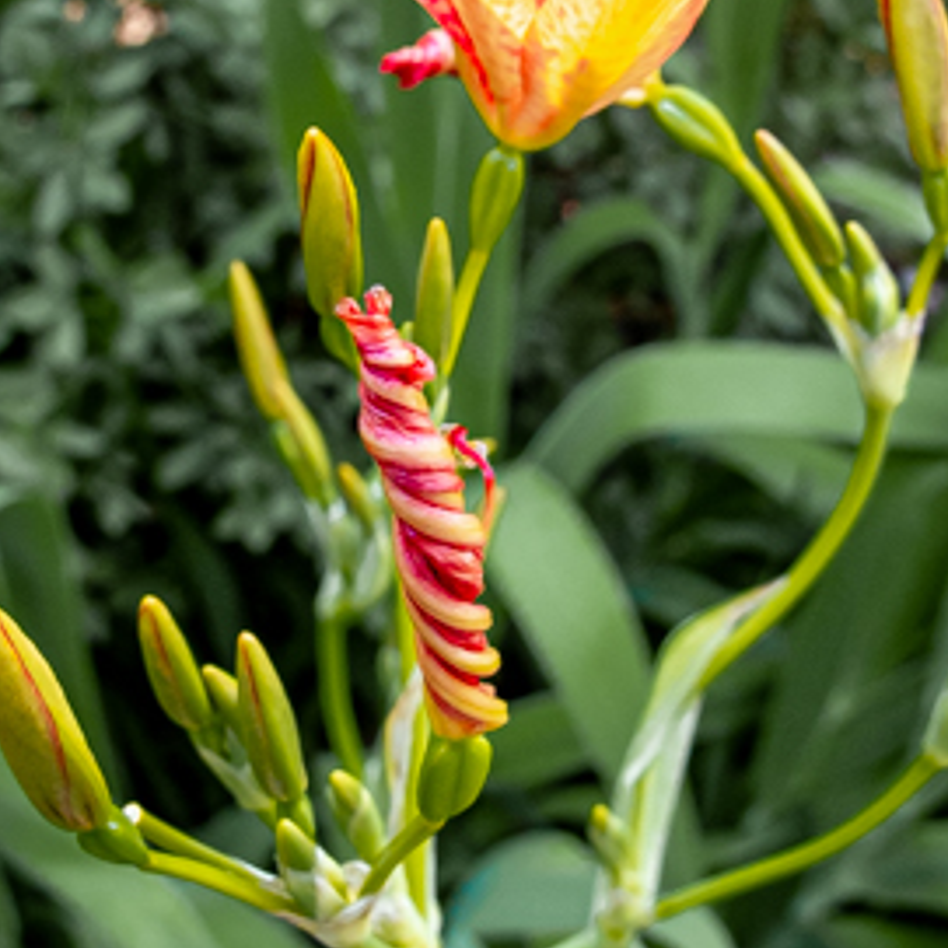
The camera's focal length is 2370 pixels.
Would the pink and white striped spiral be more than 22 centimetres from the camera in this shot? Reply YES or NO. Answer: NO
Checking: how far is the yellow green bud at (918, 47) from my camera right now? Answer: 20.1 centimetres
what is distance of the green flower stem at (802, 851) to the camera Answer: 20.9 centimetres
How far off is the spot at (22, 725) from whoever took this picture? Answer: 17.8 centimetres
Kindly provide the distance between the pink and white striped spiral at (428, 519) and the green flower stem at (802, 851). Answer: 6.2 centimetres
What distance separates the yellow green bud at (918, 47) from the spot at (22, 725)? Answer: 9.2 centimetres
